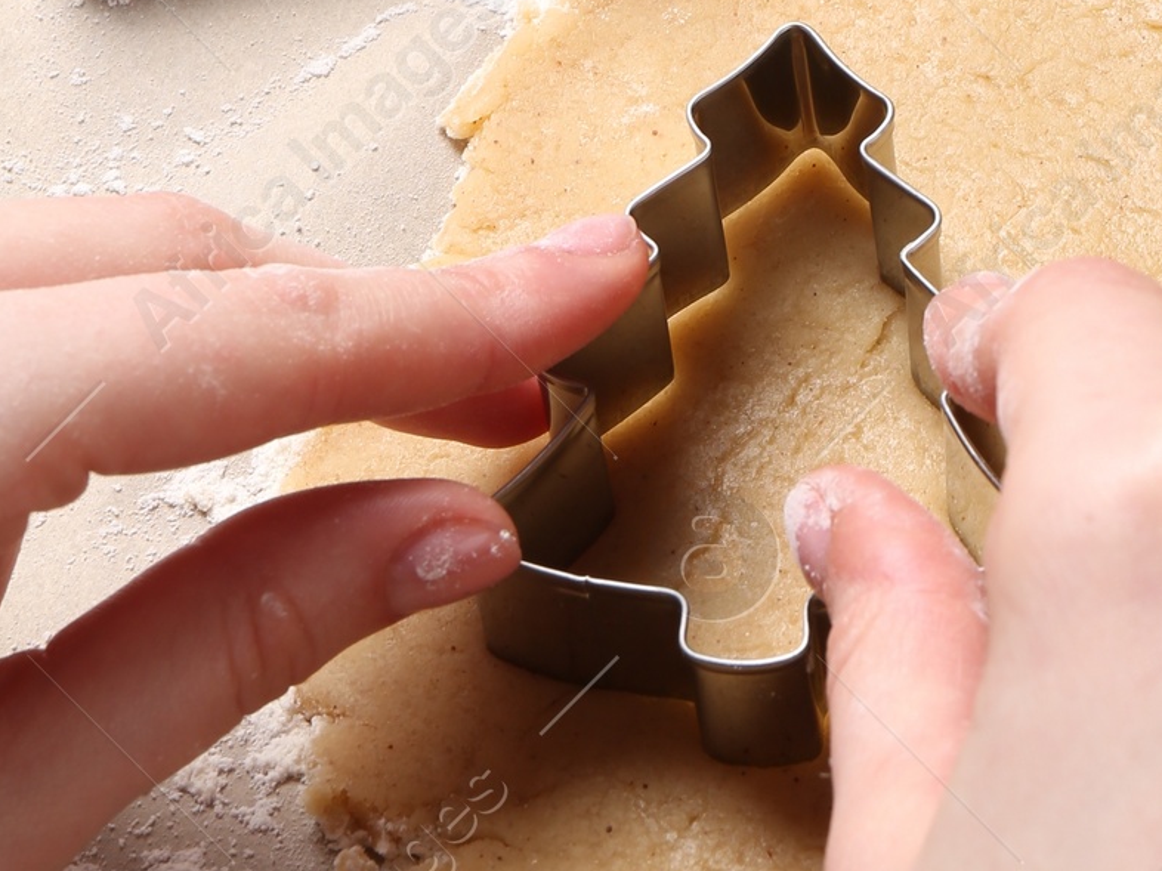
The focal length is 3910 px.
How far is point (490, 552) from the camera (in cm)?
44.1
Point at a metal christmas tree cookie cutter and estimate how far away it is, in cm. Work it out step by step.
Position in the image: (643, 368)
Edges: (630, 688), (821, 42)
Apparent span = sqrt((821 - 630)^2 + (688 - 42)^2) = 674 px
True span ≈ 7.9 cm
Distance from the camera = focal length * true span / apparent span = 3910 * 7.9 / 674 = 45.8 cm
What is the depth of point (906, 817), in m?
0.397
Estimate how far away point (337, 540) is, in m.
0.443
